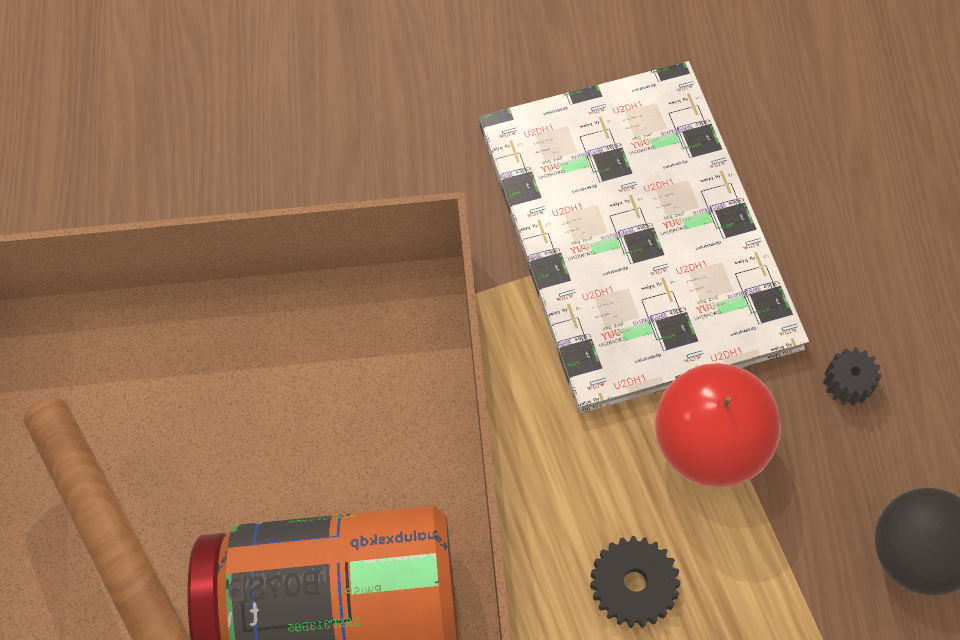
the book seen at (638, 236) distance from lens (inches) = 31.9
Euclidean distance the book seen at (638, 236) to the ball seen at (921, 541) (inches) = 9.6
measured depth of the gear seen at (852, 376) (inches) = 30.2
